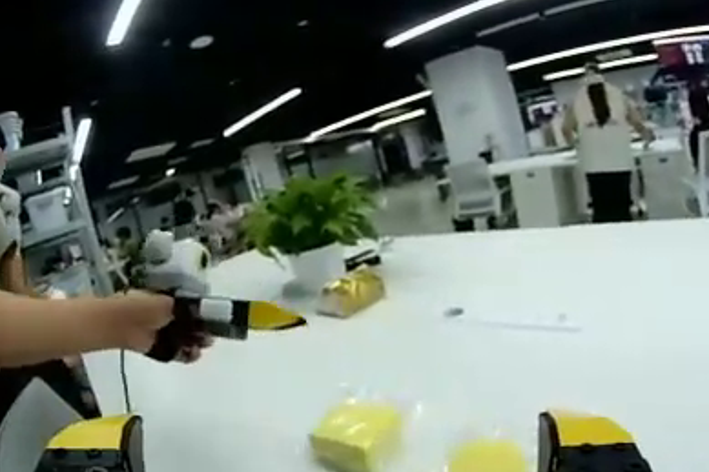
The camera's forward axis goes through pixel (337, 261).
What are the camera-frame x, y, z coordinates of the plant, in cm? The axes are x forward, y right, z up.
(95.1, -5.1, 9.6)
